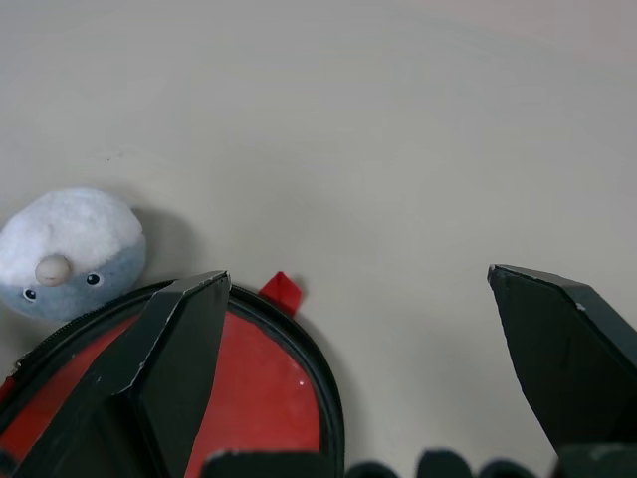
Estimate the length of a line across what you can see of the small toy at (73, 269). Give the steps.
Real span ≈ 7.7 cm
Edges: (73, 188), (73, 319)
Apparent span = 319 - 188 = 131 px
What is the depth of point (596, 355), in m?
0.065
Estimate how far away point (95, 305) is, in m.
0.224
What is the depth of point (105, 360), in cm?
6.1
